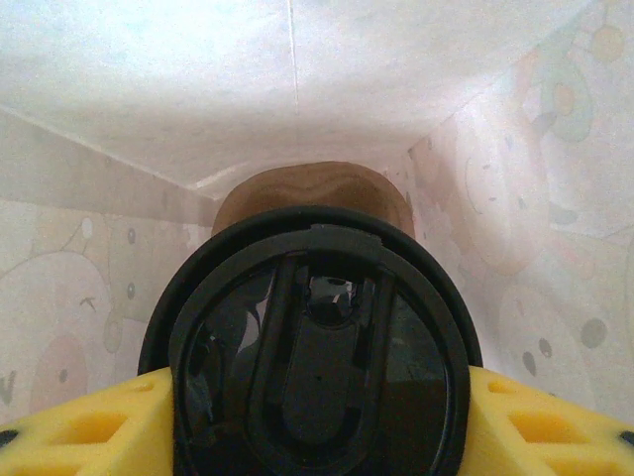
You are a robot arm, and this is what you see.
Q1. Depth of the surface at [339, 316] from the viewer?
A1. 3.6 inches

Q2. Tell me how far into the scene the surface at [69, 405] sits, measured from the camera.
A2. 2.9 inches

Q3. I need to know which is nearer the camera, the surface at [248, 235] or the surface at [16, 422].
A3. the surface at [16, 422]

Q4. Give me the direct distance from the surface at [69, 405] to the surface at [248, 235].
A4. 2.1 inches

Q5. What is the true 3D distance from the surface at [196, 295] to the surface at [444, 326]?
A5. 2.3 inches

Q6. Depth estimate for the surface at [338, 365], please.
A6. 3.6 inches

